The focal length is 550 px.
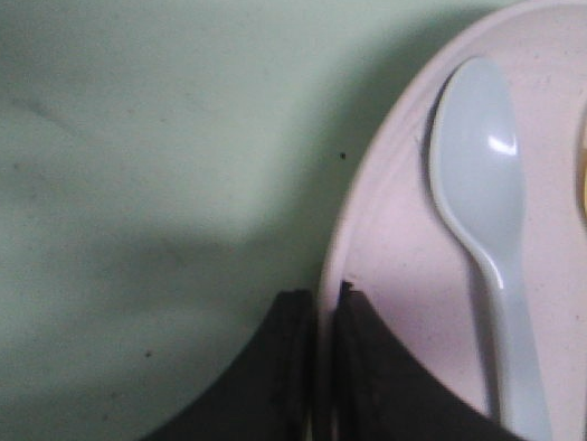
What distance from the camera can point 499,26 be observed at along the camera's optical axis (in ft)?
0.490

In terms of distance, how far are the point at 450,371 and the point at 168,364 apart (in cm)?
8.0

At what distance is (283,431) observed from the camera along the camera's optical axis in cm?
6.8

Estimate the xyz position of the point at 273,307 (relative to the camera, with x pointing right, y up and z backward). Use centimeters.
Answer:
(-0.4, -1.8, -11.3)

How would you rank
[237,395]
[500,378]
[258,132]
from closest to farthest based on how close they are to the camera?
1. [237,395]
2. [258,132]
3. [500,378]

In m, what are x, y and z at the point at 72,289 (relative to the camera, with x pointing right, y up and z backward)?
(-0.044, -0.014, -0.114)

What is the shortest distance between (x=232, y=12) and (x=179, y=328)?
7.7 cm

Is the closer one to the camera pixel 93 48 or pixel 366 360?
pixel 366 360

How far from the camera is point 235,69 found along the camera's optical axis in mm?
135

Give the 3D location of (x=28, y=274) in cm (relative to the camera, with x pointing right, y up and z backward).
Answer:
(-5.1, -1.0, -11.0)

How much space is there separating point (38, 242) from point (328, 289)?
0.059m

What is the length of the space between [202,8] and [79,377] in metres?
0.087

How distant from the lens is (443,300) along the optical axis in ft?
0.510

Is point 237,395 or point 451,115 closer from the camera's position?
point 237,395

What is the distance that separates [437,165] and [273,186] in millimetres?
48

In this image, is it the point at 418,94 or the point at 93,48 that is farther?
the point at 418,94

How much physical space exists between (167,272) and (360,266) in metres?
0.049

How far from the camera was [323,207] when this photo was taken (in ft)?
0.468

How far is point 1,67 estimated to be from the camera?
111 millimetres

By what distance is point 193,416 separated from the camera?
7.2 cm

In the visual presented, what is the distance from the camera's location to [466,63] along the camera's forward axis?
0.154m

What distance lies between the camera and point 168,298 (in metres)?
0.122

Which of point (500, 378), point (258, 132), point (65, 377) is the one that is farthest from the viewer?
point (500, 378)
